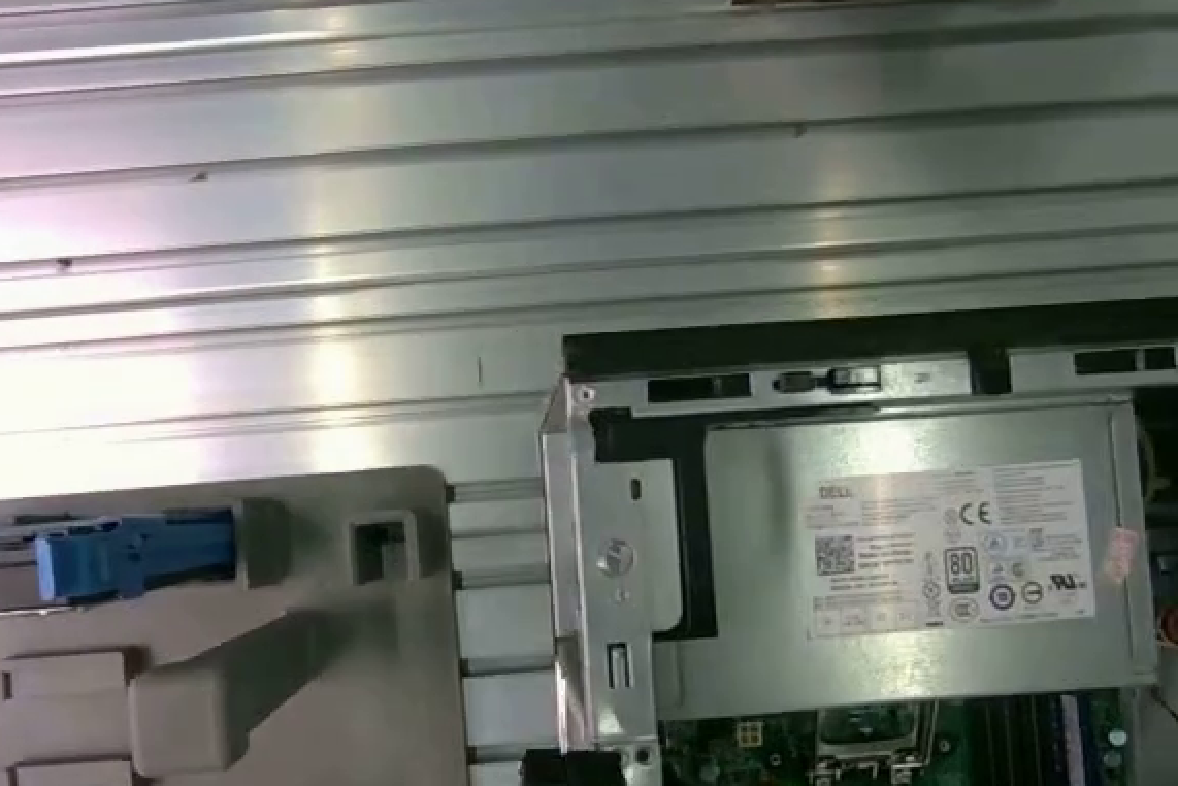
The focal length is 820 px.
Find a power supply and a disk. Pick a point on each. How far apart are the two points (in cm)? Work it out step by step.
Power supply: pixel (931, 558), depth ~ 21.8 cm
Disk: pixel (128, 560), depth ~ 24.2 cm
Offset in the image plane ~ 22.6 cm
Depth offset = 24.2 - 21.8 = 2.4 cm
Total distance = sqrt(offset in the image plane**2 + depth offset**2) = sqrt(22.6**2 + 2.4**2) = 22.7 cm
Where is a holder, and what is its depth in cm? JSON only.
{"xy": [273, 692], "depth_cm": 29.6}
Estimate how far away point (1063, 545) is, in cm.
21.8
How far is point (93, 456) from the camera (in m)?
0.378
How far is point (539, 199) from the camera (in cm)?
38.4
